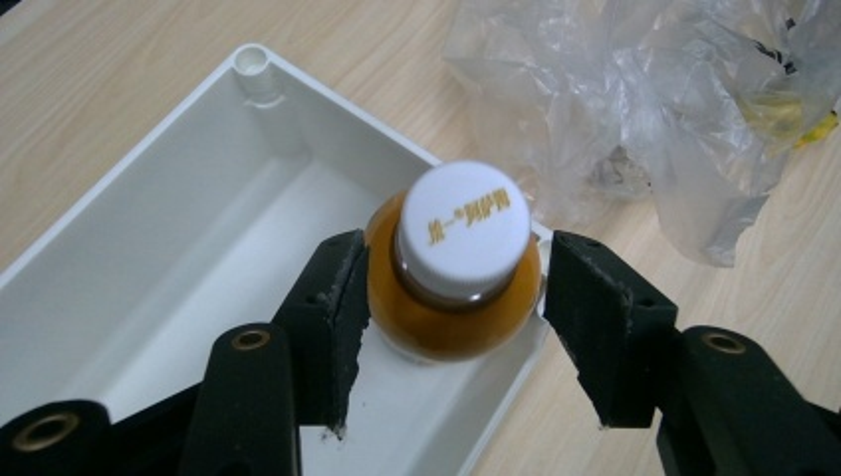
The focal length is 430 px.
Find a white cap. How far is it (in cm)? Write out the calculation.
Location: (465, 223)
Endpoints: (430, 292), (492, 167)
Apparent span = √((492 − 430)² + (292 − 167)²) = 140 px
True span ≈ 3.2 cm
Depth = focal length × true span ÷ apparent span = 430 × 3.2 ÷ 140 = 9.8 cm
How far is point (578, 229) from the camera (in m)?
0.275
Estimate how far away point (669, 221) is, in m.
0.206
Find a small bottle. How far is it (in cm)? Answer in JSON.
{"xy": [453, 264], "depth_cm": 9.4}
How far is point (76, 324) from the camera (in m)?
0.217
